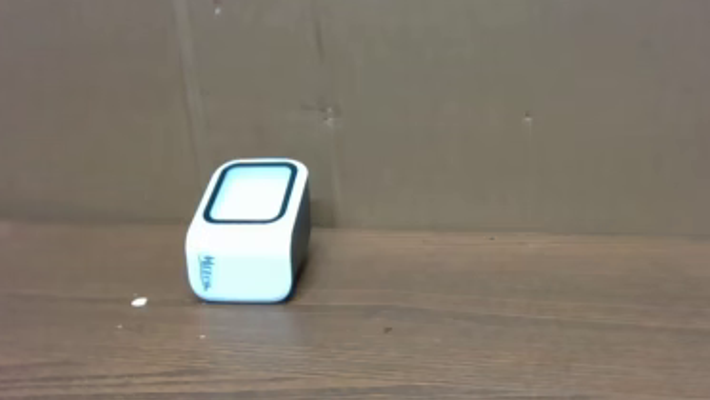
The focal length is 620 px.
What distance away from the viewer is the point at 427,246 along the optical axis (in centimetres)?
60.8

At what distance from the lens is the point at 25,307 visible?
0.544m

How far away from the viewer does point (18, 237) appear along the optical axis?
71.0 centimetres

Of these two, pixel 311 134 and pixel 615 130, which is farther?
pixel 311 134

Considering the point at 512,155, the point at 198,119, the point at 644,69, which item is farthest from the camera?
the point at 198,119

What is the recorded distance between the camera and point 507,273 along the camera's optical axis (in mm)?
543

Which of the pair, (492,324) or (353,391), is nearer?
(353,391)

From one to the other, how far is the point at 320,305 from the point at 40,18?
428 millimetres

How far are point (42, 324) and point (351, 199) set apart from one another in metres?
0.309

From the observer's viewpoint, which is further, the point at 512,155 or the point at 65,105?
the point at 65,105

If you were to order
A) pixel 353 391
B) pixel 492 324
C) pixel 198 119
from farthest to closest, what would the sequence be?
pixel 198 119
pixel 492 324
pixel 353 391

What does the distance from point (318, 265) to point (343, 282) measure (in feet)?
0.151

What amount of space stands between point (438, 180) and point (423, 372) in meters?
0.257

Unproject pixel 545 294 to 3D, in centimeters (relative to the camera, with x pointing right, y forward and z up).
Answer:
(16.0, 50.4, -7.9)

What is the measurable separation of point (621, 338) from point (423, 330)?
0.146 meters

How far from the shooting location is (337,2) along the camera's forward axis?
59.0 cm

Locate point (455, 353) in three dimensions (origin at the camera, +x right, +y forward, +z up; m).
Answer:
(0.073, 0.433, -0.110)

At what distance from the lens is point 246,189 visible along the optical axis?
557 mm

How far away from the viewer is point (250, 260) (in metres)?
0.508

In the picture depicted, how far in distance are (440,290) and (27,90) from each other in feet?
1.648

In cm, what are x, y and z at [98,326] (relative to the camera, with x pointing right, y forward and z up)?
(-20.9, 50.6, -10.4)

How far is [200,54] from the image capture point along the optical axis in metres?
0.638

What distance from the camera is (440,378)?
0.408m
